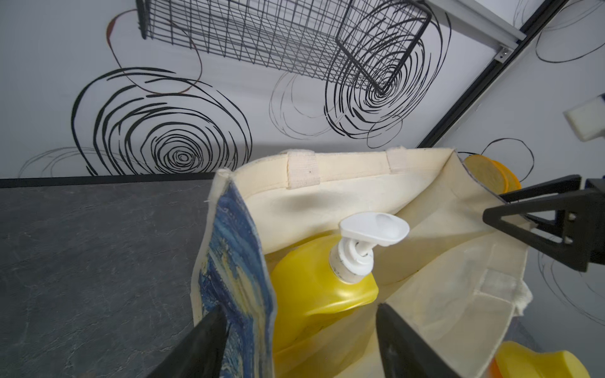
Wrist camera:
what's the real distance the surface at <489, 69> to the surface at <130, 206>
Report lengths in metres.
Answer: roughly 0.919 m
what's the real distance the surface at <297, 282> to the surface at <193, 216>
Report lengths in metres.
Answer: roughly 0.298 m
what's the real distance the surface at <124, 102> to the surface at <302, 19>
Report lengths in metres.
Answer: roughly 0.327 m
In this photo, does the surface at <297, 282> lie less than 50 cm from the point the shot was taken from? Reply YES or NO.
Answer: YES
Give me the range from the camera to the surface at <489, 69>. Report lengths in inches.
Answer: The camera is 22.9 in from the surface at <489, 69>.
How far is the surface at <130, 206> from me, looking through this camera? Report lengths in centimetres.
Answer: 38.5 cm or so.
